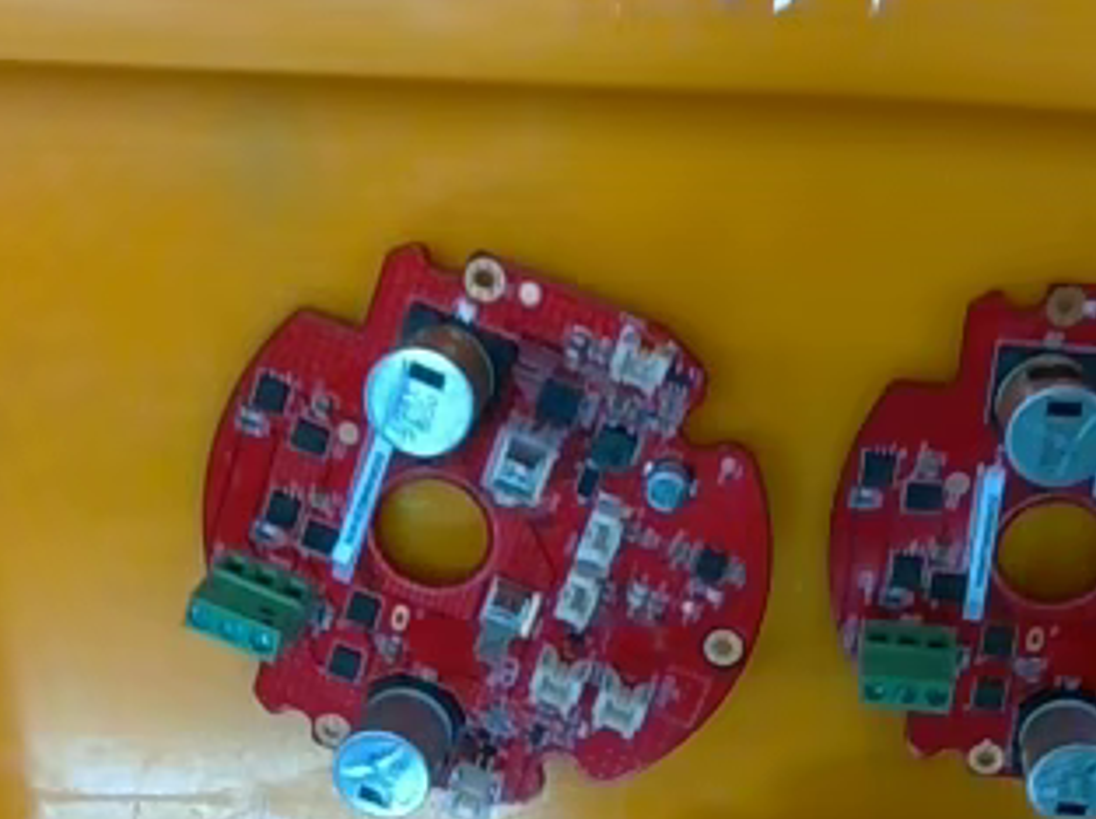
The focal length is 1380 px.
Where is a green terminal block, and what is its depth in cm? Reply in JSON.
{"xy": [246, 603], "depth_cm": 21.6}
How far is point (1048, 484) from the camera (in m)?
0.21
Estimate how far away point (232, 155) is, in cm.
20.1
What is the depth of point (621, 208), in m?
0.21
